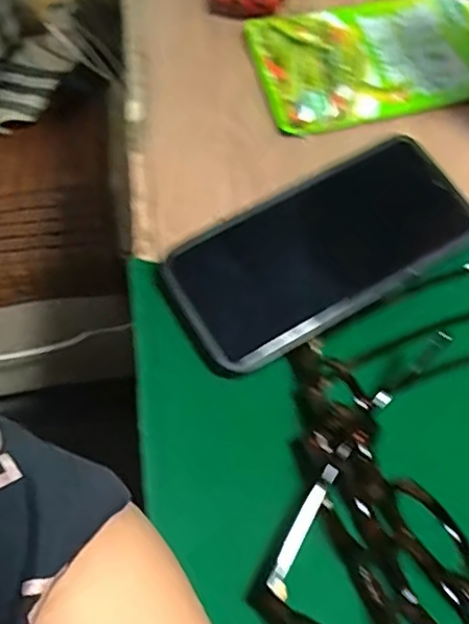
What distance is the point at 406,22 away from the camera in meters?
0.414

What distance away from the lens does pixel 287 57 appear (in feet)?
1.326

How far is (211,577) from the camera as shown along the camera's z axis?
27.0cm

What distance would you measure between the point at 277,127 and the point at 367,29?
106mm

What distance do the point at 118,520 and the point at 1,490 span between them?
40 mm

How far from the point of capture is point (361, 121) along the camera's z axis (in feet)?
1.240

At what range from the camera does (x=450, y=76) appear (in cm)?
39.1

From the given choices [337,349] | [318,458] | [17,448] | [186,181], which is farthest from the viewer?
[186,181]

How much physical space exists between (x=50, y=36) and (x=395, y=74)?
2.103 ft

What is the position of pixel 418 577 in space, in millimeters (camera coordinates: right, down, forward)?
(77, 111, 250)

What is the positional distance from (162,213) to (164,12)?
0.538 feet

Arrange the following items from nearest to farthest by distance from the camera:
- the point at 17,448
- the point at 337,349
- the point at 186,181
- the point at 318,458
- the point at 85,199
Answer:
the point at 17,448 < the point at 318,458 < the point at 337,349 < the point at 186,181 < the point at 85,199

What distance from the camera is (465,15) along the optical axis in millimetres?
417

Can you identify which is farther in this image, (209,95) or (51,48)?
(51,48)

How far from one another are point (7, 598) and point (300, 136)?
30.0 cm

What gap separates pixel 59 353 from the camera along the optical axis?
92.1 centimetres

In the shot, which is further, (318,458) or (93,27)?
(93,27)

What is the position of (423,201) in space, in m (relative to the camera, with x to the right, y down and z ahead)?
(0.106, -0.062, 0.336)

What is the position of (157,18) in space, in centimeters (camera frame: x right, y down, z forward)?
(-5.4, -20.6, 42.9)

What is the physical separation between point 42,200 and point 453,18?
583mm

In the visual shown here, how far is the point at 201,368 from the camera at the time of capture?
0.306 metres

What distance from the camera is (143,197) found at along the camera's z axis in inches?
14.33
